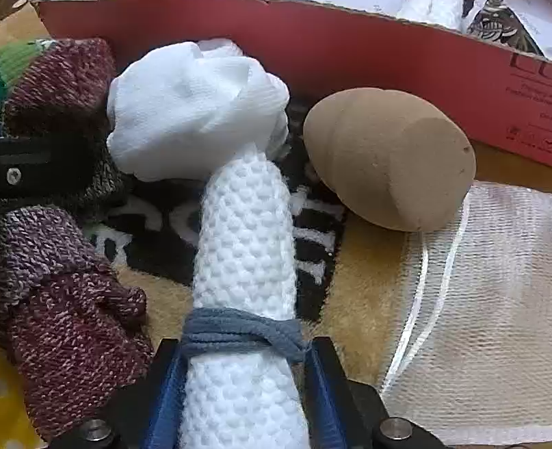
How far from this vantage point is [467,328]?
112 mm

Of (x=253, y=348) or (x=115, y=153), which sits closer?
(x=253, y=348)

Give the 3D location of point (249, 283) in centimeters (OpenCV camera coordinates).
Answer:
(-0.7, 1.5, 10.7)

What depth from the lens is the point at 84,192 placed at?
13.4 centimetres

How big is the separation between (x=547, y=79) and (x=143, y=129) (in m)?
0.128

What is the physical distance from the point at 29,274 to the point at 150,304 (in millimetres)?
45

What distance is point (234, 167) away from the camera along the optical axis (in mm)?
117

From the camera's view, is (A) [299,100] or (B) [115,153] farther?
(A) [299,100]

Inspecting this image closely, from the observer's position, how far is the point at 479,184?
0.135 m

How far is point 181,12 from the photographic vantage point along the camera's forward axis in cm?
14.4

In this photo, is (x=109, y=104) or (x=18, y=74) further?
(x=18, y=74)

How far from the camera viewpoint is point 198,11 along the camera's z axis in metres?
0.141

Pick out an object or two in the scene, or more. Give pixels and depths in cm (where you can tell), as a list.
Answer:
- grey-blue band [241, 337]
- white waffle cloth roll [245, 248]: 10.9 cm
- white mesh bag [535, 310]
- tan egg-shaped sponge [385, 159]: 10.8 cm

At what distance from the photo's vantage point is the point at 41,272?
0.098m

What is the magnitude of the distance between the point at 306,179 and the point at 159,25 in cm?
8.8

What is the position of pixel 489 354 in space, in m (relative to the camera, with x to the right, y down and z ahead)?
(0.063, 0.037, 0.108)

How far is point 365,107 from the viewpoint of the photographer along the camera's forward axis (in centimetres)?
11.7

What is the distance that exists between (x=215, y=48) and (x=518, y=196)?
0.117 metres
